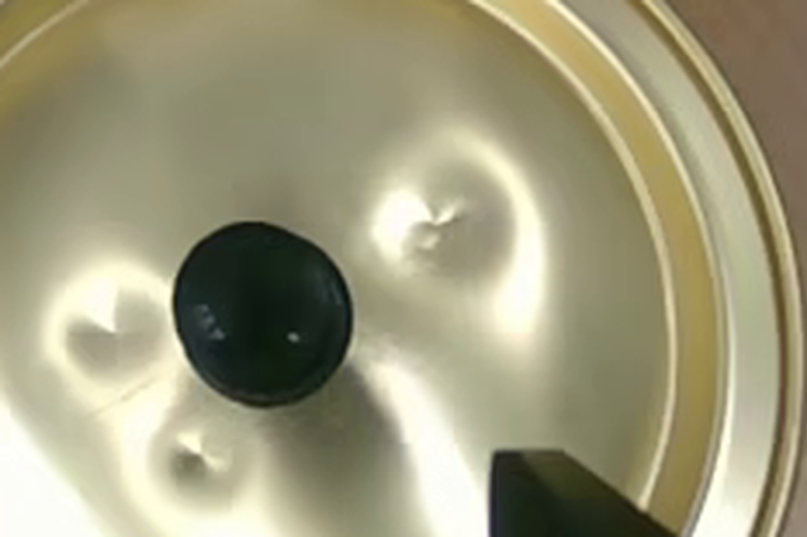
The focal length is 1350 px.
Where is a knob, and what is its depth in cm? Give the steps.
Pixel: (258, 317)
Edges: (261, 223), (261, 407)
Size in the image = 407 - 223 = 184 px
True size ≈ 2.7 cm
Depth = focal length · true size / size in the image = 1350 · 2.7 / 184 = 19.8 cm
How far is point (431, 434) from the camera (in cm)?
21.6
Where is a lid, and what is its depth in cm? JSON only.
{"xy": [133, 483], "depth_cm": 22.0}
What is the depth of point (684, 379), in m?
0.217
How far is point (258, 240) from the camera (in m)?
0.196
